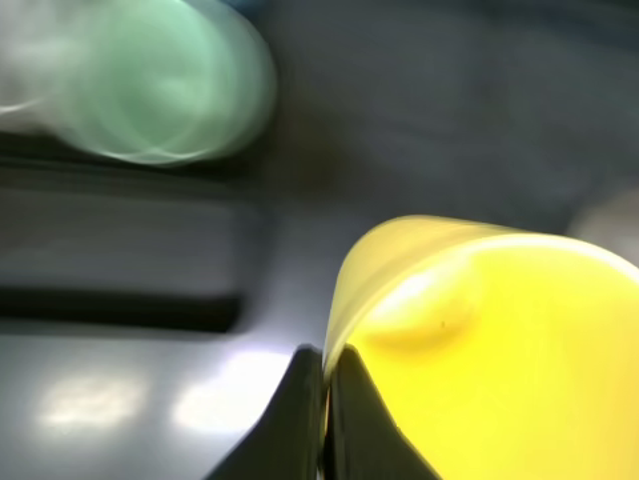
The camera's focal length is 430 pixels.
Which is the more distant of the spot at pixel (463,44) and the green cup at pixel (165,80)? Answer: the spot at pixel (463,44)
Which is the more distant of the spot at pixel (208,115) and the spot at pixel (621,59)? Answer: the spot at pixel (621,59)
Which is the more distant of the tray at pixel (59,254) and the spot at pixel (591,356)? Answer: the tray at pixel (59,254)
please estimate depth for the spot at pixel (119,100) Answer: 276 mm
